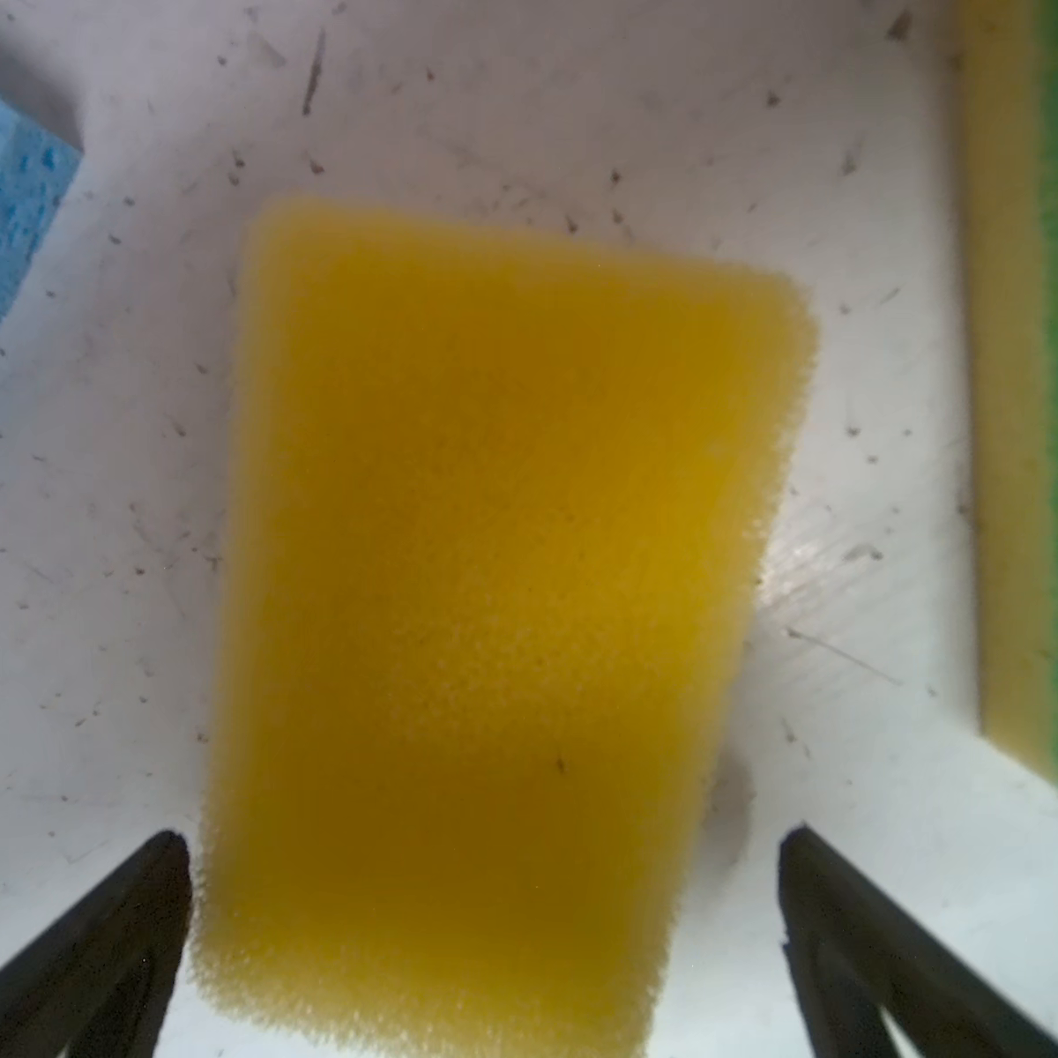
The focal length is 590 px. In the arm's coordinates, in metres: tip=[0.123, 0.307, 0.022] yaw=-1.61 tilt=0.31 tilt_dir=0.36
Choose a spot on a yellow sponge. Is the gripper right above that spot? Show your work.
Yellow sponge: pixel (502, 777)
Where the gripper would land: (488, 862)
Gap right in the image ≈ 0.003 m
Gap up in the image ≈ 0.020 m
Image right, in the arm's axes = (cos(yaw), sin(yaw)) = (cos(-1.61), sin(-1.61)) = (-0.039, -0.999)
Image up, in the arm's axes = (-sin(yaw), cos(yaw)) = (0.999, -0.039)
Move = gap right · image right + gap up · image up = 0.003 · (-0.039, -0.999) + 0.020 · (0.999, -0.039) = (0.020, -0.004) m
Goal = tip + move = (0.123, 0.307) + (0.020, -0.004) = (0.143, 0.303) m
Distance to move = √(0.020² + (-0.004)²) = 0.02040 m
Lined up (within 0.02 m)? 0.02040 ≥ 0.02, so no
